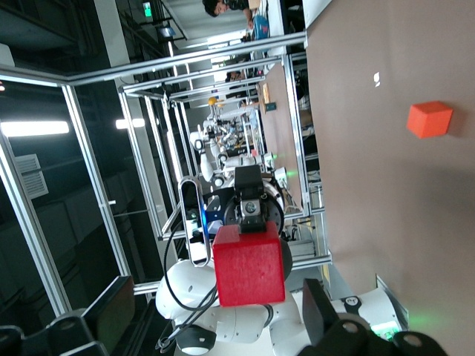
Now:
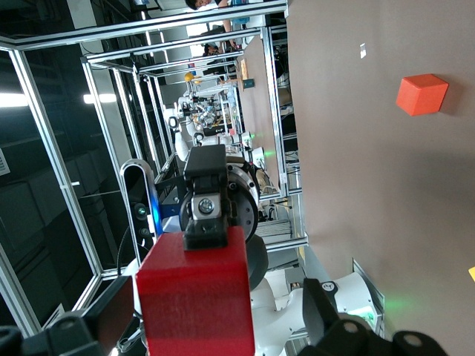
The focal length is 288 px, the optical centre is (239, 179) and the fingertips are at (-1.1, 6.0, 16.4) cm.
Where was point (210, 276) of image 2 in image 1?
[257, 246]
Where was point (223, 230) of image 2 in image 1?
[263, 221]
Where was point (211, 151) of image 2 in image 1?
[251, 170]
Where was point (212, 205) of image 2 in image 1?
[254, 207]
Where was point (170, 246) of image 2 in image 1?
[229, 232]
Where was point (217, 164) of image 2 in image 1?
[256, 179]
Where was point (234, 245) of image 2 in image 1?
[271, 231]
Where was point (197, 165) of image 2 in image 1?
[243, 179]
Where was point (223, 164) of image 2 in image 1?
[260, 179]
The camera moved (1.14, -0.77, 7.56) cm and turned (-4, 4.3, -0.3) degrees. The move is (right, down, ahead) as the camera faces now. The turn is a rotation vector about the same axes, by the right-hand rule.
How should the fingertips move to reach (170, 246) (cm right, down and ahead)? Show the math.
Same point in image 1: (229, 232)
Lens distortion: small
Corrected for the turn = (229, 232) rotated by (4, -4.3, 0.3) degrees = (207, 212)
Shift in x = 207 - 170 = 37 px
Pixels from centre = 207 - 239 = -32 px
Depth = (focal length * move right - pixels from centre * move ahead) / shift = (288 * 1.14 - (-32) * 7.56) / 37 = (328.32 - (-241.92)) / 37 = 570.24 / 37 = 15.4 cm
Right of the camera = (x - centre x) * depth / focal length = (170 - 239) * 15.4 / 288 = -3.7 cm
Down from the camera = (y - centre y) * depth / focal length = (246 - 179) * 15.4 / 288 = 3.6 cm
From the fingertips = (right, down, depth) - fingertips = (-3.7, 3.6, 15.4) - (-1.1, 6.0, 16.4) = (-2.6, -2.4, -1.0) cm
Between the fingers? no
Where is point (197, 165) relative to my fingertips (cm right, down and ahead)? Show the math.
Same point in image 1: (243, 179)
Lens distortion: small
Corrected for the turn = (243, 179) rotated by (4, -4.3, 0.3) degrees = (221, 159)
Shift in x = 221 - 197 = 24 px
Pixels from centre = 221 - 239 = -18 px
Depth = (focal length * move right - pixels from centre * move ahead) / shift = (288 * 1.14 - (-18) * 7.56) / 24 = (328.32 - (-136.08)) / 24 = 464.4 / 24 = 19.3 cm
Right of the camera = (x - centre x) * depth / focal length = (197 - 239) * 19.3 / 288 = -2.8 cm
Down from the camera = (y - centre y) * depth / focal length = (165 - 179) * 19.3 / 288 = -0.9 cm
From the fingertips = (right, down, depth) - fingertips = (-2.8, -0.9, 19.3) - (-1.1, 6.0, 16.4) = (-1.7, -6.9, 2.9) cm
Between the fingers? no
